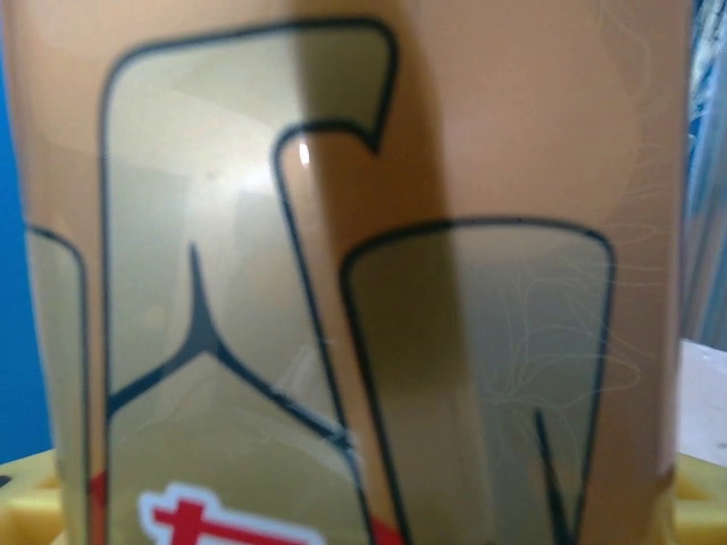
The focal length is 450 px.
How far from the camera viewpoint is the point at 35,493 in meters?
0.06

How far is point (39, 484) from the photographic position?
62 mm

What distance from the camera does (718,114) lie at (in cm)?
28.2

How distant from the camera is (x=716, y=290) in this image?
0.32m

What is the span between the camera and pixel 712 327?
33.7 cm

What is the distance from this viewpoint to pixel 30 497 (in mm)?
59

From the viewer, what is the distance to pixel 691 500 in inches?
2.34

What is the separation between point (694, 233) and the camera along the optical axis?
31.9 cm

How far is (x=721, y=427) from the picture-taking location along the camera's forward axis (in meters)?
0.21
